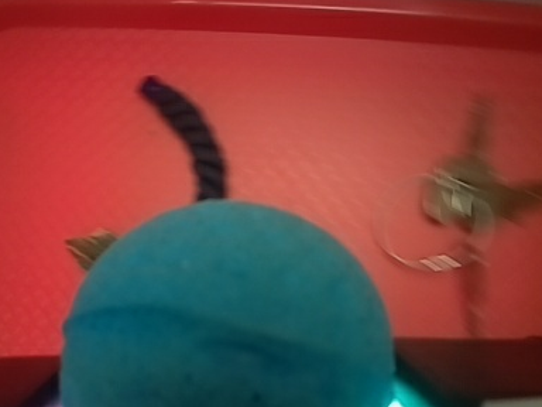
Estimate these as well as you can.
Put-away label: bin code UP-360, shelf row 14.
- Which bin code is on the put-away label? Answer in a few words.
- Bin code UP-360
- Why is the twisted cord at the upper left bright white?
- It isn't white; it's dark.
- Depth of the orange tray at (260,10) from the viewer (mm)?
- 276 millimeters.
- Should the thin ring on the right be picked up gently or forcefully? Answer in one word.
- Gently
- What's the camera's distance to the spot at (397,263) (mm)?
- 278 millimeters.
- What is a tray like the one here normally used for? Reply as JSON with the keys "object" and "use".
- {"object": "tray", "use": "holding or carrying things"}
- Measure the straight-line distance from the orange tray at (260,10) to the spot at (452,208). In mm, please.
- 160 millimeters.
